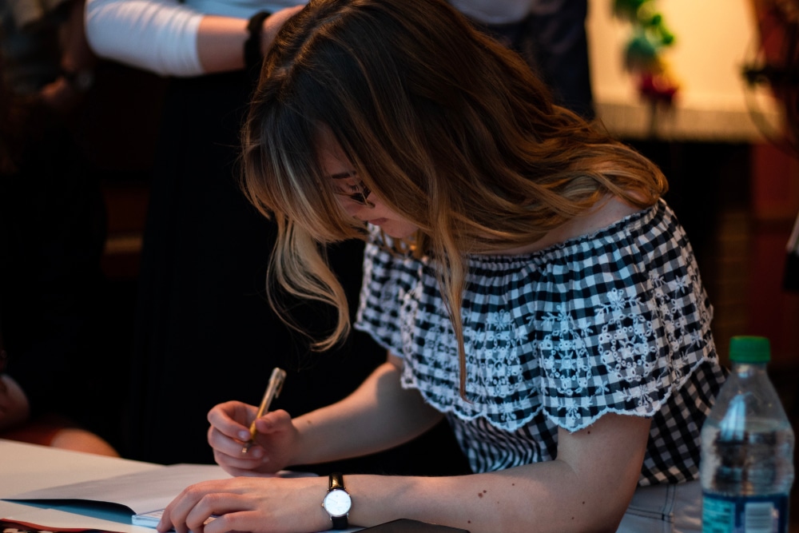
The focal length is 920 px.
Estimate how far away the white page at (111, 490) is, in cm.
106.1
